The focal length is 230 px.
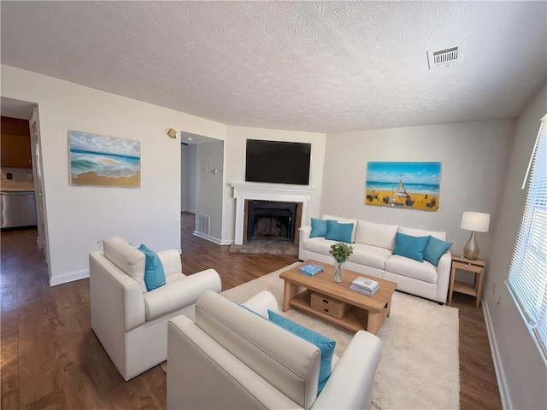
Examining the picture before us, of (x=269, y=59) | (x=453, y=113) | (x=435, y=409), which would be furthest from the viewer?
(x=453, y=113)

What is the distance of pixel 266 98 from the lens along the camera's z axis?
3.04 m

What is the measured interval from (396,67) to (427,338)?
8.58ft

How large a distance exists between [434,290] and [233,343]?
3.08 metres

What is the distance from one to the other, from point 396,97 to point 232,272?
3282 mm

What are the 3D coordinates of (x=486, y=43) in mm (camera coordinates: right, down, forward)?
(1488, -1130, 1630)

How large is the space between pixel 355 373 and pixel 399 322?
6.29 ft

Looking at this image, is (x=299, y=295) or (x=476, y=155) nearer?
(x=299, y=295)

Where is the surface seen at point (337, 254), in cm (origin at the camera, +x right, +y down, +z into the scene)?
(72, 56, 263)

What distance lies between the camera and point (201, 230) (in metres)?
5.68

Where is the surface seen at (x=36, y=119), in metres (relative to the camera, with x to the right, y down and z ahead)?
(-2.91, -1.05, 2.86)

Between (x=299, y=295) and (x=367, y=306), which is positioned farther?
(x=299, y=295)

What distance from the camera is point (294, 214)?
527cm

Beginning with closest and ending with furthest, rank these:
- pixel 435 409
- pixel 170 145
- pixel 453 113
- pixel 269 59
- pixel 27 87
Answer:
pixel 435 409
pixel 269 59
pixel 27 87
pixel 453 113
pixel 170 145

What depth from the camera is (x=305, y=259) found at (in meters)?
4.23

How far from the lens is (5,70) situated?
96.4 inches

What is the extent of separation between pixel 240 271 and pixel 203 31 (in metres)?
3.11

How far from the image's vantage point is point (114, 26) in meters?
1.71

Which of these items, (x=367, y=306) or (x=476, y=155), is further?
(x=476, y=155)

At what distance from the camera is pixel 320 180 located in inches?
205

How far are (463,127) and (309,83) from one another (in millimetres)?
2791

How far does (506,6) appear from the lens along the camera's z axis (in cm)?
131

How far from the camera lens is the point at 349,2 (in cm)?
137
